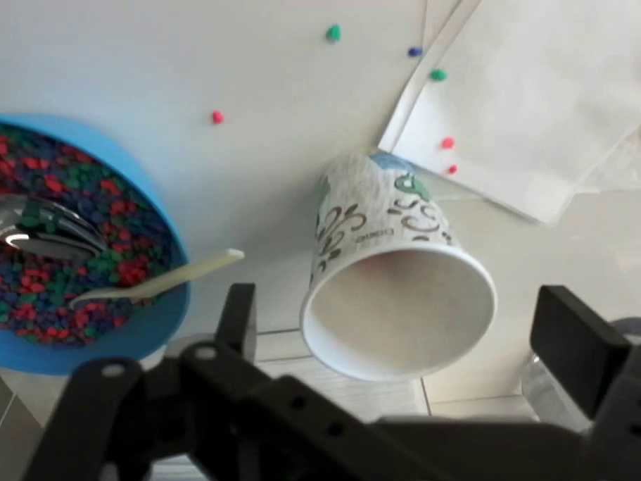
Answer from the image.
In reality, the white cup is 81 millimetres wide.
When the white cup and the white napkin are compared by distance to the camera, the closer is the white cup.
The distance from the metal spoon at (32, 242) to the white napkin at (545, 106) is 296 millimetres.
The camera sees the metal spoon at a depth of 289 millimetres.
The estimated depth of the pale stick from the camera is 258 millimetres.
